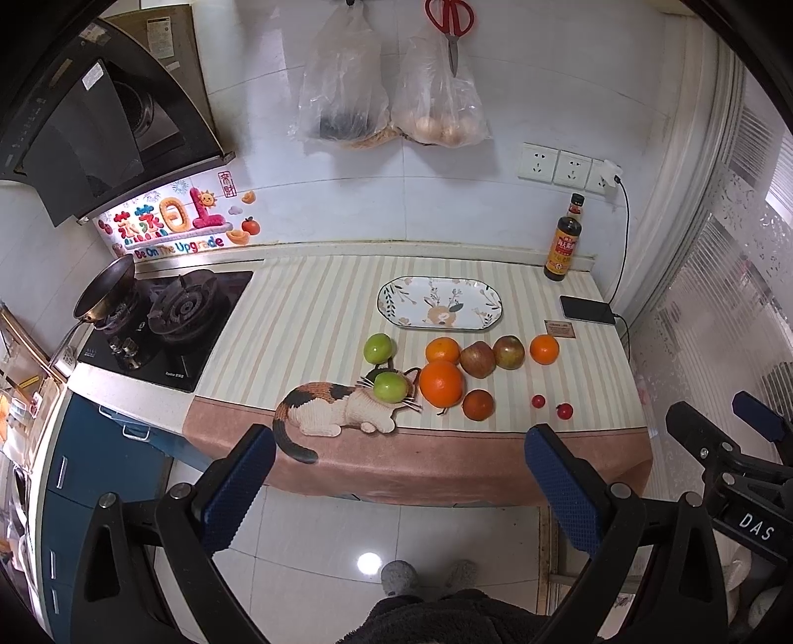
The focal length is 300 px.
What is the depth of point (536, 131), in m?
0.499
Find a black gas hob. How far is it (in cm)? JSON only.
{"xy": [161, 336], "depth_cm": 66.6}
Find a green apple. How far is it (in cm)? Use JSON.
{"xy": [378, 347], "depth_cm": 58.5}
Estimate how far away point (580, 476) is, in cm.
7.5
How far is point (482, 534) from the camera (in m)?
1.006
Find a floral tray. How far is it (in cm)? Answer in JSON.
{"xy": [411, 300], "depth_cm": 70.0}
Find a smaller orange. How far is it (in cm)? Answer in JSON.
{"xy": [444, 347], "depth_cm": 56.9}
